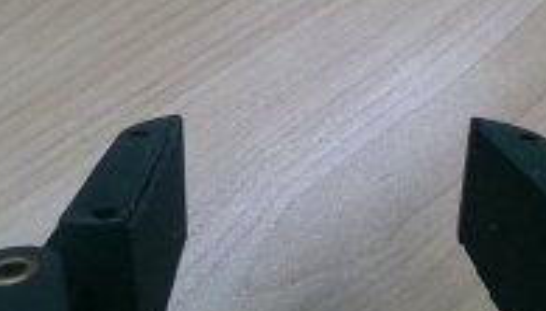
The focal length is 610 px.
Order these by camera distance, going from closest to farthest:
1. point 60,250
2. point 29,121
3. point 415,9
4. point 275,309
point 60,250 < point 275,309 < point 29,121 < point 415,9

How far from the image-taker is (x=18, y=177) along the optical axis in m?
0.153

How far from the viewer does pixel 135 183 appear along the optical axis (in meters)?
0.080

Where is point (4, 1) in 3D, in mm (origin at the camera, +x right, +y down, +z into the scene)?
(-84, -48, 187)

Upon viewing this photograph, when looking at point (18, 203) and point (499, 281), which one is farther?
point (18, 203)

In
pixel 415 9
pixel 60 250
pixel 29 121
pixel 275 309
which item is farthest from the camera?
pixel 415 9

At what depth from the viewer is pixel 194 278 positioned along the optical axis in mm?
138

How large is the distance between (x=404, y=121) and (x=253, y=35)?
51 mm

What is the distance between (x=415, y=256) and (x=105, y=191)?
8.4 cm

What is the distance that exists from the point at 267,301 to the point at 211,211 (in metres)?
0.026

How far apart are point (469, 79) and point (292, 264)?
7.3 cm

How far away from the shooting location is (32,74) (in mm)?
171

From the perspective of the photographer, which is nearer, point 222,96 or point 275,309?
point 275,309

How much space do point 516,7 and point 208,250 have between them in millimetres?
118

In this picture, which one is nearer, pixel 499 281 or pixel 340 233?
pixel 499 281

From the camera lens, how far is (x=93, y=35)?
17.9 centimetres

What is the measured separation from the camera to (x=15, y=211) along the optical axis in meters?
0.148

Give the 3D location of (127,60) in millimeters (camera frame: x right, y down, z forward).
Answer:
(-42, -27, 173)

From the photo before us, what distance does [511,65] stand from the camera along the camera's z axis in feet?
0.555

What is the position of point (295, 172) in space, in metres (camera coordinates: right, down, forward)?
(0.005, 0.004, 0.152)

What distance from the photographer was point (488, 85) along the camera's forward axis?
0.166 meters

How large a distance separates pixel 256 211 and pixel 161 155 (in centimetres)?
6.0

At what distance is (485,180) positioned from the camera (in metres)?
0.092
